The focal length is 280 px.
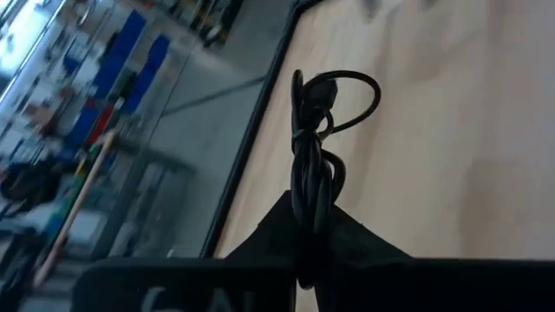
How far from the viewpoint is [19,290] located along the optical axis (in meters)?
2.644

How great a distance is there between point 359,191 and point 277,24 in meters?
3.055

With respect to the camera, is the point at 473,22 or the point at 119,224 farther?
the point at 119,224

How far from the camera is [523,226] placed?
0.724ft

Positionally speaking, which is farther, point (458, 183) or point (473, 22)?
point (473, 22)

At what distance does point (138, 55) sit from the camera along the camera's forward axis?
12.751ft

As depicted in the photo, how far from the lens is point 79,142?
140.52 inches

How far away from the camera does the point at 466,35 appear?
1.073 ft

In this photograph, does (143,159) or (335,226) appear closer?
(335,226)

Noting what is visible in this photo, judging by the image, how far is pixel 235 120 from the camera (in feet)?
9.271

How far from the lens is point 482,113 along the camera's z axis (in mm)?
278

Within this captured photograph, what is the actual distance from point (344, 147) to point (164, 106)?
4206mm

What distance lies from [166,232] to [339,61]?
9.302ft

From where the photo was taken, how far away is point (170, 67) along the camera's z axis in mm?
4115

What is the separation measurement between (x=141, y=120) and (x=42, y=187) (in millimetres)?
1399

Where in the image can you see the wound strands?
(305, 216)

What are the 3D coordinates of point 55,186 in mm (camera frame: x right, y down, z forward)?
(-2707, 341, 3360)

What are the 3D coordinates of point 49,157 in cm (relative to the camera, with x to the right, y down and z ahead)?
(-281.5, -1.6, 340.2)
